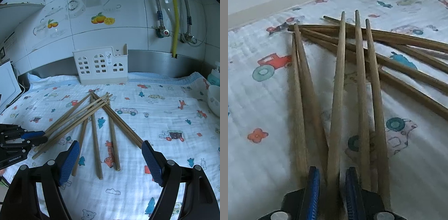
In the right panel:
How much distance separates the camera from the single chopstick at (335, 115)?
Answer:
Close to 15.7 cm.
Tell me the distance from the viewpoint to the fanned wooden chopsticks at (375, 86).
Answer:
About 17.3 cm from the camera.
What is the depth value of pixel (254, 72)?
Answer:
20.4 cm, roughly.
Of pixel (398, 92) and pixel (229, 6), which sits deeper in the scene?
Answer:
pixel (229, 6)
Give the depth of pixel (368, 61) relative to the camera.
Answer:
Estimated at 20.0 cm.
Ranking pixel (250, 109) and pixel (241, 209) by distance from the camera, which comes out farther?
Answer:
Pixel (250, 109) is further away.
Need depth of pixel (268, 61) from the camera.
Answer:
Roughly 21.6 cm from the viewpoint.
Give the 3D distance separating the fanned wooden chopsticks at (375, 86) and the single chopstick at (335, 115).
Answer:
Somewhere around 4.1 cm.
